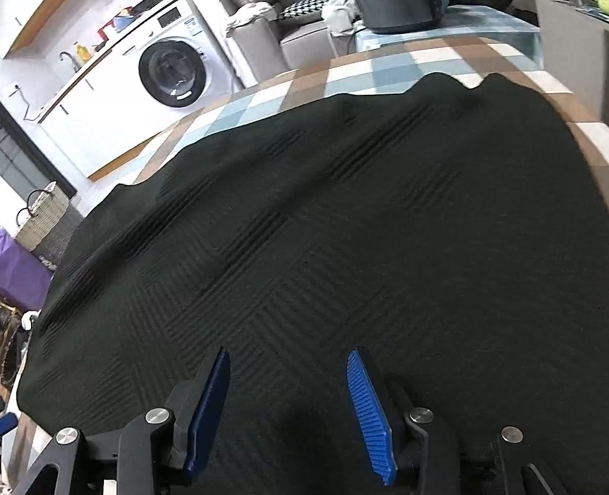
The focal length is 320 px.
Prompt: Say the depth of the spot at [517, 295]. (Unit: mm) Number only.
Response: 133

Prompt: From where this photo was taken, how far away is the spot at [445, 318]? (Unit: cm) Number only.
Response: 14.1

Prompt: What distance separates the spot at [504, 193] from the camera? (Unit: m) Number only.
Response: 0.169

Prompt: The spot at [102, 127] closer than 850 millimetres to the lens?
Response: no

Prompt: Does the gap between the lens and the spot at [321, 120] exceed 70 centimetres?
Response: no

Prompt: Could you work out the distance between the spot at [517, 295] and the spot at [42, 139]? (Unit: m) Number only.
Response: 3.194

